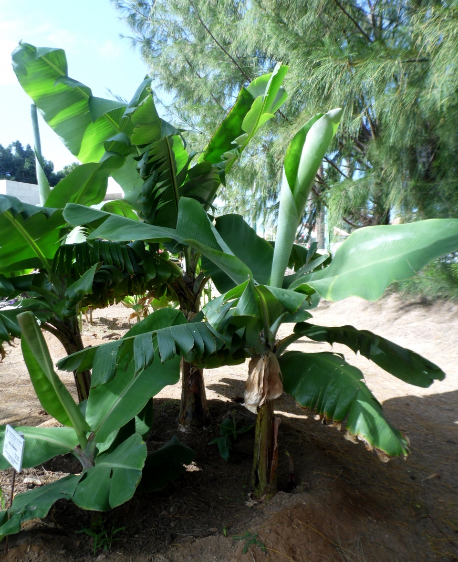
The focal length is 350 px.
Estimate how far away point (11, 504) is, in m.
1.611
